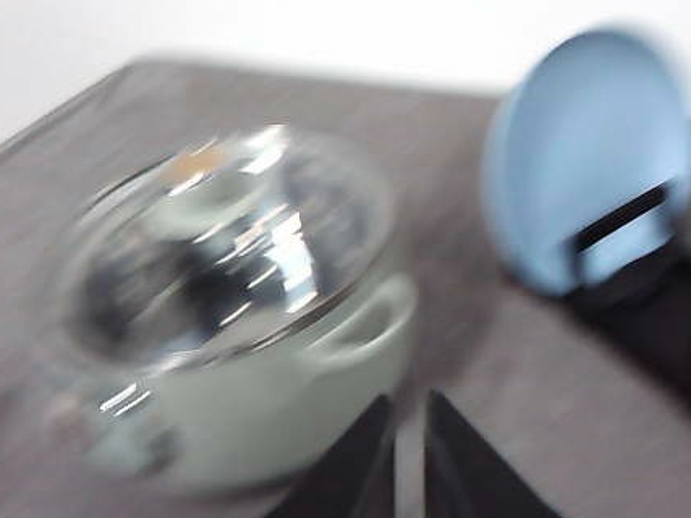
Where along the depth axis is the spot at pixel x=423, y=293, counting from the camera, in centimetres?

62.7 cm

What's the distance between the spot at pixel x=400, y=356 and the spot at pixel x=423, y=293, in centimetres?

15.1 cm

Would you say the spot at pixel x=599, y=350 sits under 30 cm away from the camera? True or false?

false

